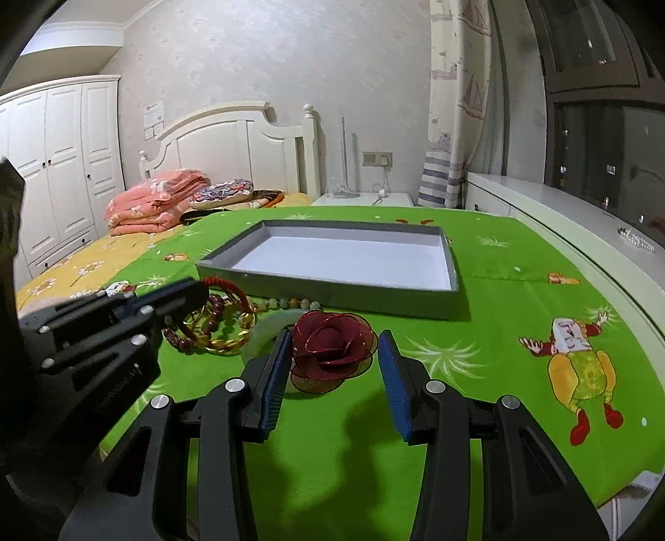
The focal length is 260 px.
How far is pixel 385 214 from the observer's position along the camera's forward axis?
0.511 m

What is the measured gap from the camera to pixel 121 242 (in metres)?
1.121

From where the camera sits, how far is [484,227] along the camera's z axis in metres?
0.435

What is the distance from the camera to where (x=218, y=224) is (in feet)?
1.793

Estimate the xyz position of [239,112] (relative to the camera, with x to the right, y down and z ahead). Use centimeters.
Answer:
(-60.1, -103.3, 131.3)

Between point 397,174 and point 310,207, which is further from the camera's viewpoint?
point 397,174

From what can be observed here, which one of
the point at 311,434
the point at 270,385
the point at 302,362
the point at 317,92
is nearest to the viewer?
the point at 270,385

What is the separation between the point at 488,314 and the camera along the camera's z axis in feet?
0.718

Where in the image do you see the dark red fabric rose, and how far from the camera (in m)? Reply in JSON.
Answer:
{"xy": [333, 341], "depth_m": 0.116}

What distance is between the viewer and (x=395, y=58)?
1042mm

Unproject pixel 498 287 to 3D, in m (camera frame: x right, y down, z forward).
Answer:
(0.191, 0.015, 0.255)

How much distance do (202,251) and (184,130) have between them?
1.652 metres

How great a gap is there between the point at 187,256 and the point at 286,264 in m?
0.202

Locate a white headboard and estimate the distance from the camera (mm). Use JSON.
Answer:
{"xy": [233, 146], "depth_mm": 1441}

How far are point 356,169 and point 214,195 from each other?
0.818 meters

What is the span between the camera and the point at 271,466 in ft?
0.386

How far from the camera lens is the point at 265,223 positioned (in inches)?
16.58

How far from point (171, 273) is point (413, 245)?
0.368 metres

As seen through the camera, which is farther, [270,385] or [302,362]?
[302,362]
